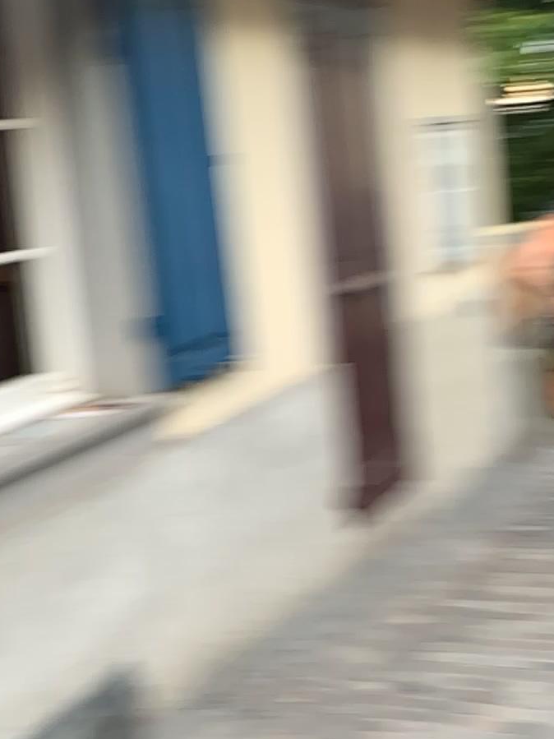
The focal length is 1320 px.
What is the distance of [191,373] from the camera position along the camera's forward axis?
416cm

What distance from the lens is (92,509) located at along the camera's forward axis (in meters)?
3.63

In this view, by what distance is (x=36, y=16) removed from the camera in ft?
12.2

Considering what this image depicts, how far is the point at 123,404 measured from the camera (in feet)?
12.7

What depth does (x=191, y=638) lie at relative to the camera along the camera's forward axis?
13.7 feet

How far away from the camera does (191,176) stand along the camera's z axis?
4.16 metres

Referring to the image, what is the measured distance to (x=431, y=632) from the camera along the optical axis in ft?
15.1

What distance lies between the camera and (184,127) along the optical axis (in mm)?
4156

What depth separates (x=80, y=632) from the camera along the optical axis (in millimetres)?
3572
